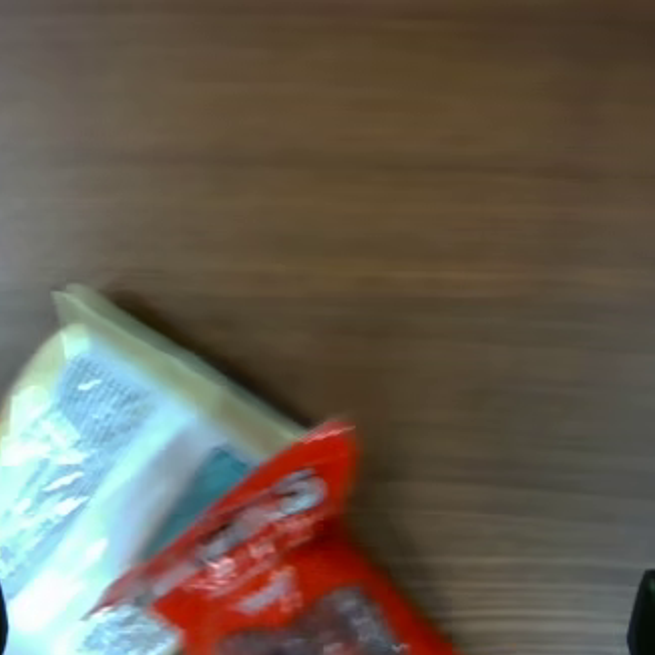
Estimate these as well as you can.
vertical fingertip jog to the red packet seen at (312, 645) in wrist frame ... 142 millimeters down
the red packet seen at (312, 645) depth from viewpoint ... 261 millimeters
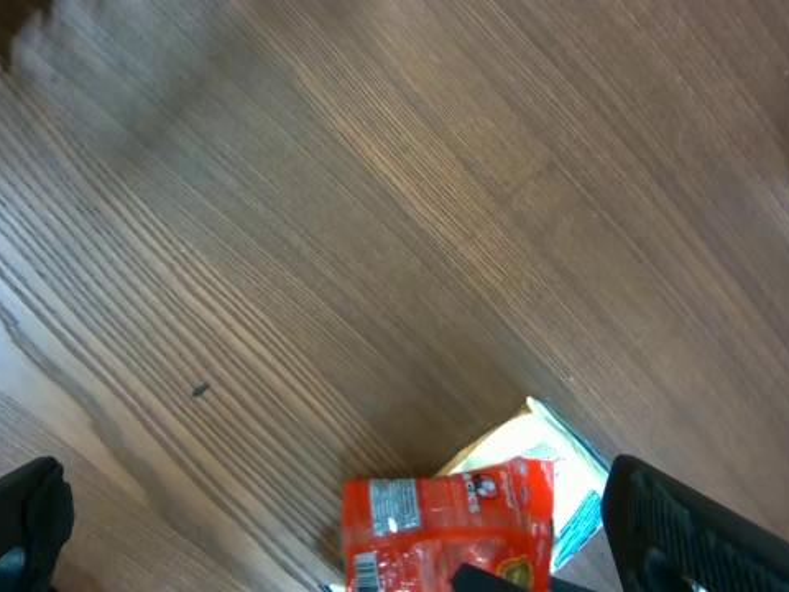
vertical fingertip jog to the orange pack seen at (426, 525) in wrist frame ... 213 millimeters down
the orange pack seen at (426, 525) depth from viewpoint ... 345 millimeters
